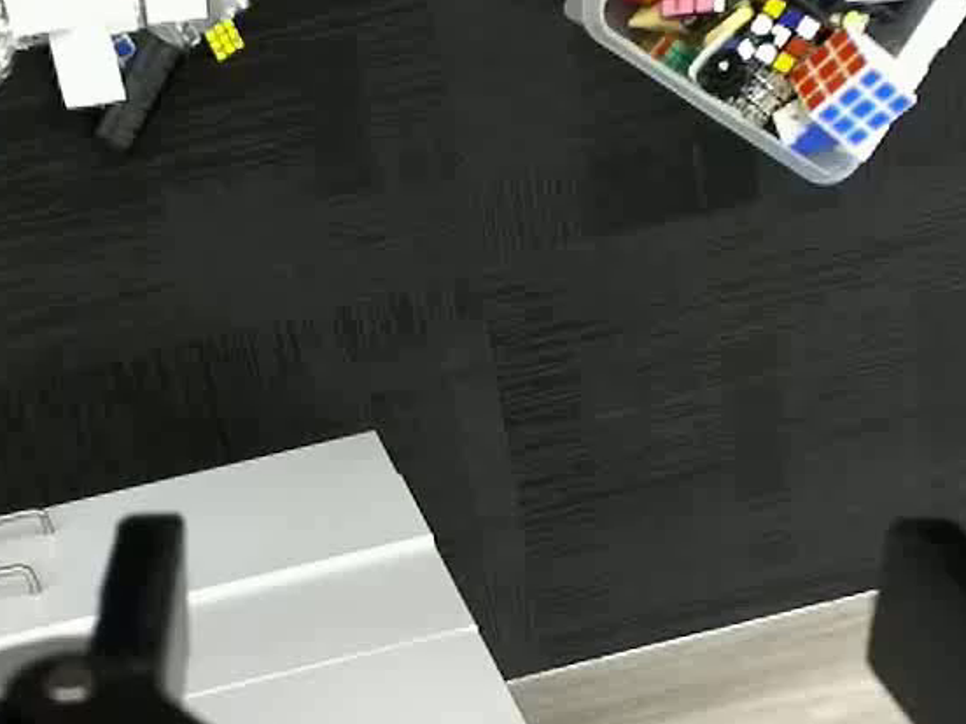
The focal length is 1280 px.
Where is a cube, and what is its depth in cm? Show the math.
Position in the image: (858, 102)
Endpoints: (813, 54), (890, 123)
Size in the image = sqrt((890 - 813)^2 + (123 - 54)^2) = 103 px
Real size ≈ 10.9 cm
Depth = focal length * real size / size in the image = 1280 * 10.9 / 103 = 135.5 cm
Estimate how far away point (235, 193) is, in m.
1.355
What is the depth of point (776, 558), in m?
1.587
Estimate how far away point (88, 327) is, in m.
1.385
